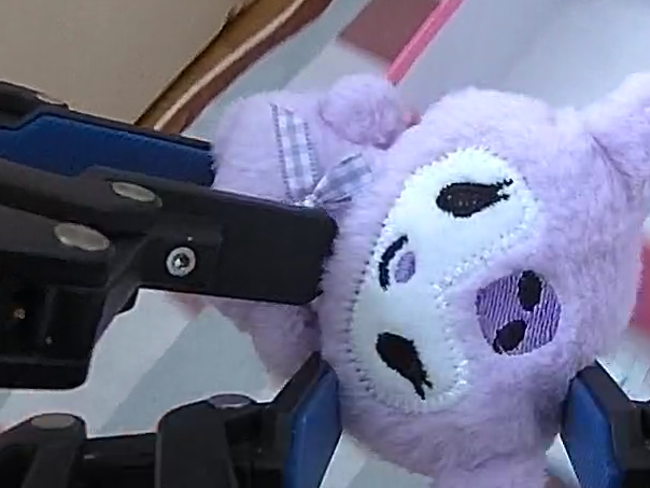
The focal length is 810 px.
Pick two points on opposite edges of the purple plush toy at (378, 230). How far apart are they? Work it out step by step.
Physical span ~ 8.0 cm
Endpoints: (215, 153), (615, 342)
Span in the image = sqrt((615 - 215)**2 + (342 - 153)**2) = 442 px
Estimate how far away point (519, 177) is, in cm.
12.8
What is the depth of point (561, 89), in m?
0.491
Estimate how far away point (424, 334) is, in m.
0.123
